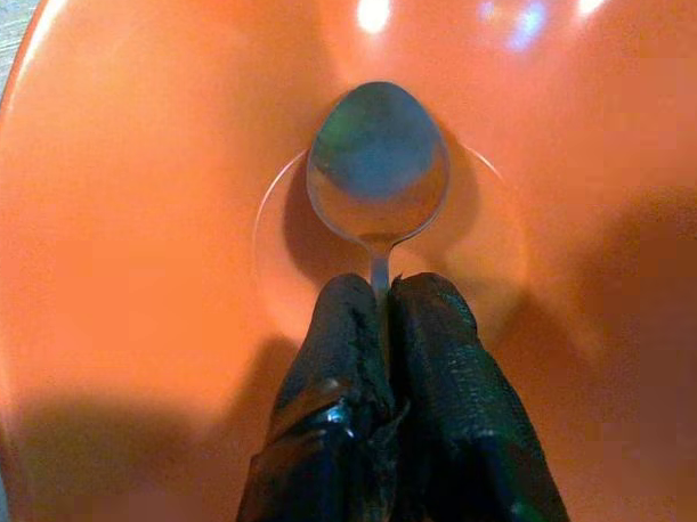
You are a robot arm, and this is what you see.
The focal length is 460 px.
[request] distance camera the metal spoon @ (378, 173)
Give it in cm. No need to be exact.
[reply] 13 centimeters
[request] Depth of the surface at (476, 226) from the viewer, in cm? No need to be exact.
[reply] 14 centimeters
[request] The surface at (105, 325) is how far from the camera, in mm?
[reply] 112 millimeters
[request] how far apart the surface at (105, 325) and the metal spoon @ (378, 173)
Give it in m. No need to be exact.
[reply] 0.08 meters
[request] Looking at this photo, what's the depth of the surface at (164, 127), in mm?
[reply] 126 millimeters
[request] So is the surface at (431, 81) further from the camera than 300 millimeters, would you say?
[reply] no
